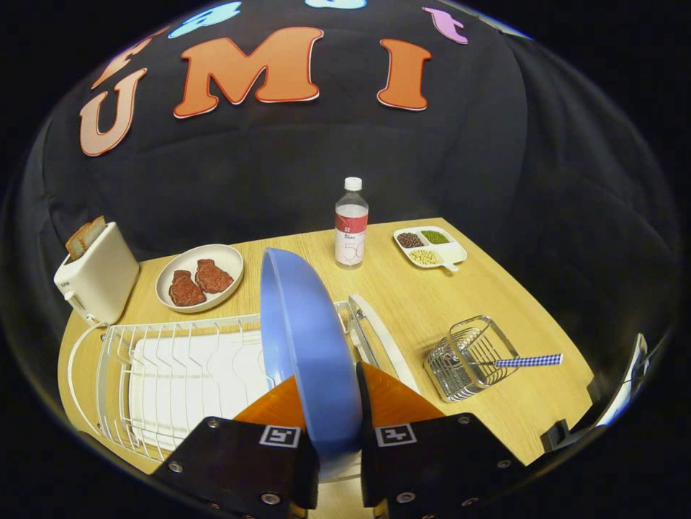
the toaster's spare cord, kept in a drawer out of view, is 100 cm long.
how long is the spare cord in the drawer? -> it's 100 cm long.
How far into the scene is the divided white tray near (430,247), counting from the camera? Use a full sentence. -> The divided white tray near (430,247) appears at a camera distance of 19.1 in.
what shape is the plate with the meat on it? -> it's round.
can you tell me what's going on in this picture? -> a gripper is holding a blue dish over a white dish rack on a wooden table, with a toaster, a plate of meat, a bottle, a divided tray and a wire basket around it.
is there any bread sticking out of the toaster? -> yes, there's a slice poking out of the top.
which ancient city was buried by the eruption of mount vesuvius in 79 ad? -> pompeii
